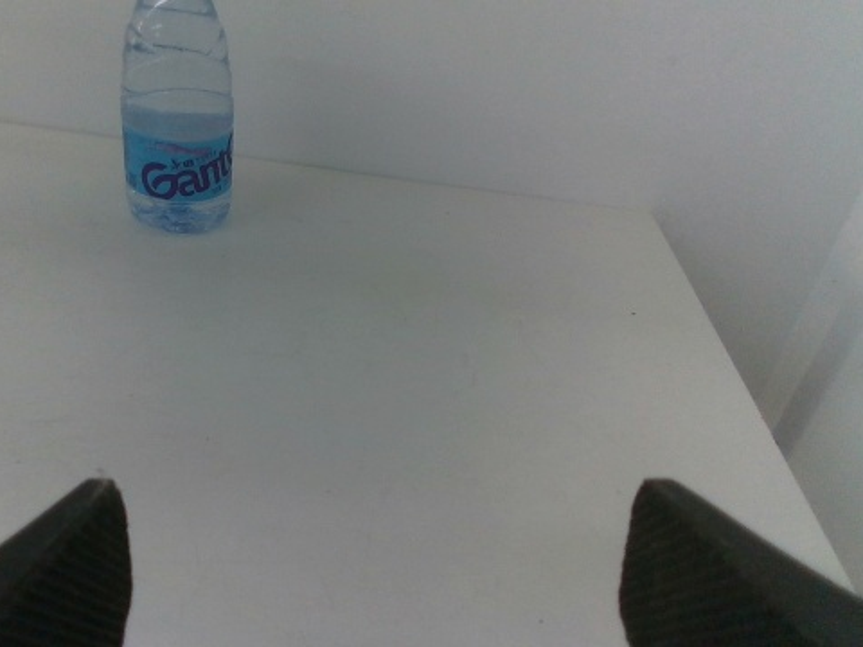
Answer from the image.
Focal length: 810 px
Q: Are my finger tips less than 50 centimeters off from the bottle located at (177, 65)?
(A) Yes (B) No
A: (A) Yes
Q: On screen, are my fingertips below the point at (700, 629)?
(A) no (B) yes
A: (A) no
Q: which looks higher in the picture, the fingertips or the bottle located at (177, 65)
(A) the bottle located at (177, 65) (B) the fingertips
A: (A) the bottle located at (177, 65)
